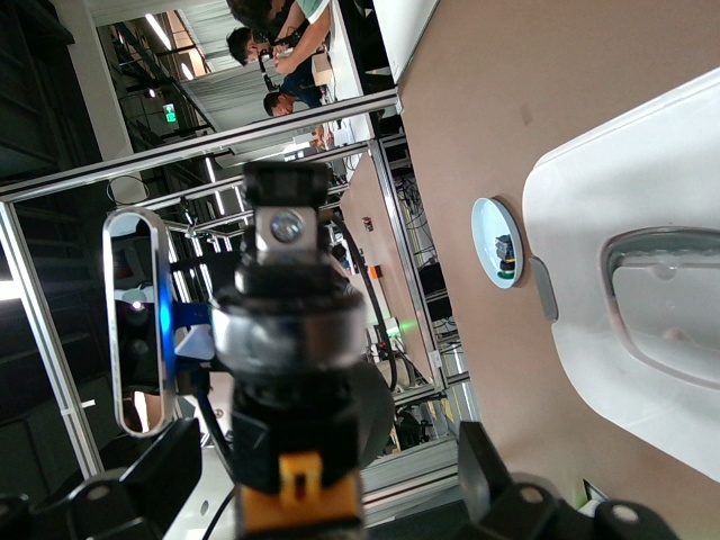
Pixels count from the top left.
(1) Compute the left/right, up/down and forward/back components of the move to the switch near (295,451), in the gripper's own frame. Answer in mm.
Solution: Move 21 mm to the left, 31 mm down and 41 mm forward.
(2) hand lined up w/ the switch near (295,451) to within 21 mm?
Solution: No.
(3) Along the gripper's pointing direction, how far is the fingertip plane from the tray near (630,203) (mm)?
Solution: 118 mm ahead.
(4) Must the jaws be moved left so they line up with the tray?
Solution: No.
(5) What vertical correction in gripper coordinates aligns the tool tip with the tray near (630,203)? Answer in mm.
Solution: For the arm to point straight at the tray near (630,203), its up/down shift in the tool frame is 90 mm up.
